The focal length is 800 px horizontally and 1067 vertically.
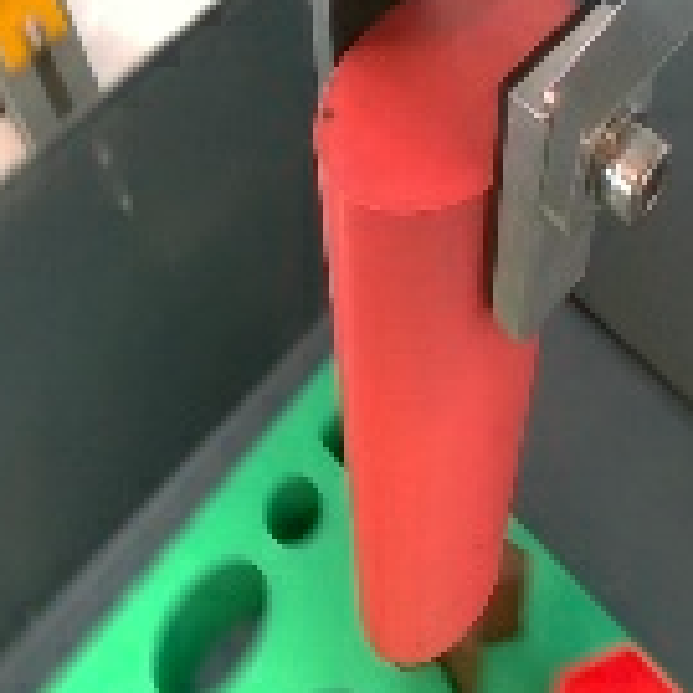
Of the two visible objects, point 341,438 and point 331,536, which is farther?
point 341,438

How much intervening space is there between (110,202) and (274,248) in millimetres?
93

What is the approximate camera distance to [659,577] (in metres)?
0.379

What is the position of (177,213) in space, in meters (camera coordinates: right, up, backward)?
(-0.080, 0.048, -0.392)

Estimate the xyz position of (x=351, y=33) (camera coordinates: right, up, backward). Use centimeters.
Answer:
(0.1, 4.1, -14.1)

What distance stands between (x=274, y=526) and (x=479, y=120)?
28.1cm

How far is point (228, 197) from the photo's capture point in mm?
407

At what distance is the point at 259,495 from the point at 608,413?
0.188 metres

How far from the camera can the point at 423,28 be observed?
0.447 feet

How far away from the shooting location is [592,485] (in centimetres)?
40.4

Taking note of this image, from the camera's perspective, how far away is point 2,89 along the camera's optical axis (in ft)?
1.309

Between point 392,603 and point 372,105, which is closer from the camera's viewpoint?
point 372,105

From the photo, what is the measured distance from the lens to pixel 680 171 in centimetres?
40.4

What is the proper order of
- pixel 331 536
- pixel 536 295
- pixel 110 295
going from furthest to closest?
1. pixel 110 295
2. pixel 331 536
3. pixel 536 295

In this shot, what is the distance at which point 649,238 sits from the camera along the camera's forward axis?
0.418m

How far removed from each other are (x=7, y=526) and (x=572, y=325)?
30.1cm

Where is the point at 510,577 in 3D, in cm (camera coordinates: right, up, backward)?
(6.0, -6.3, -28.7)

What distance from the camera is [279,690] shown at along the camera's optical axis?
332 mm

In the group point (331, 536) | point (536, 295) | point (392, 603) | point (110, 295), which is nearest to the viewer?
point (536, 295)

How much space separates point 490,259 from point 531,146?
0.028 meters

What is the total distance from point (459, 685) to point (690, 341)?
0.196 metres

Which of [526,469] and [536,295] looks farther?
[526,469]

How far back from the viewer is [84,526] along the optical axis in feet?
1.357
